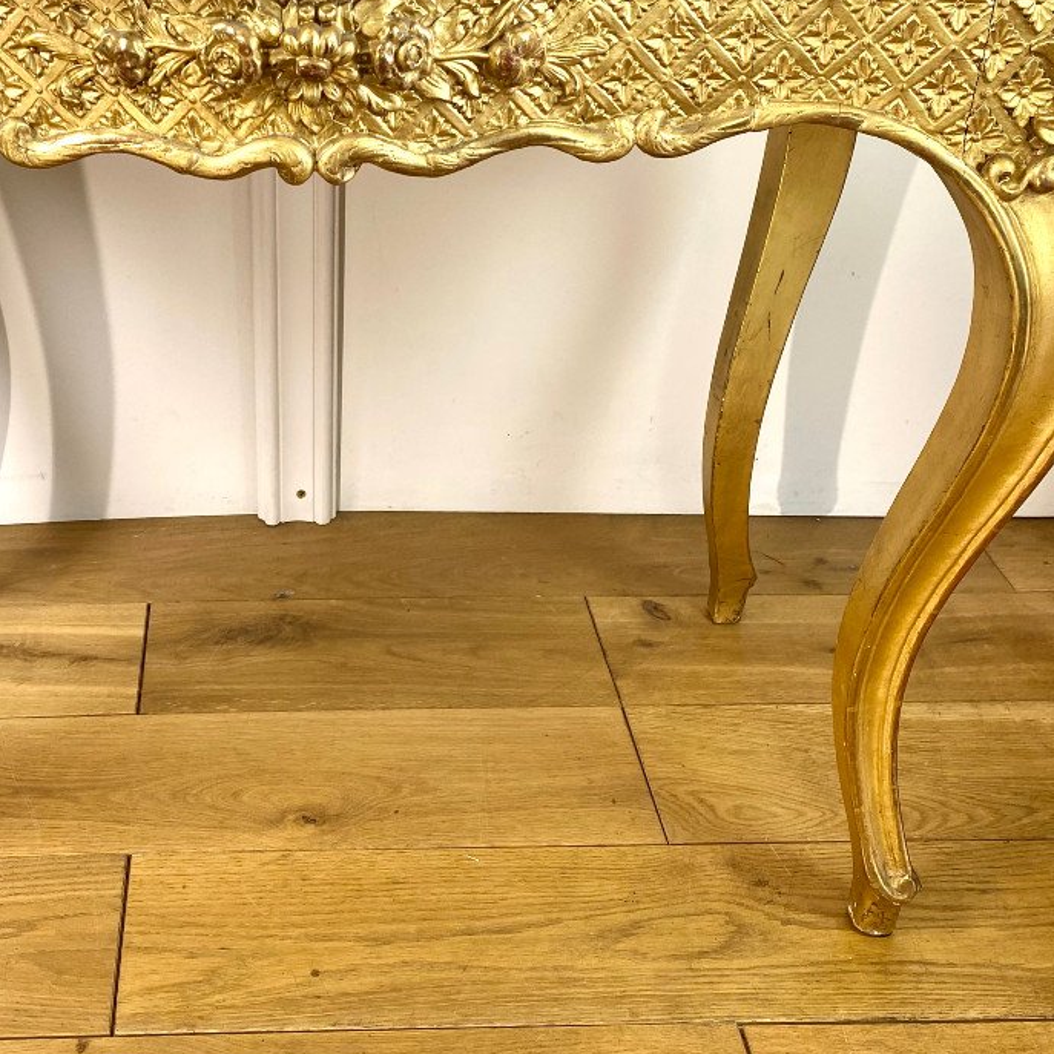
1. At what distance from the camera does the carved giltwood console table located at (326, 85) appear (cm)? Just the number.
116.1
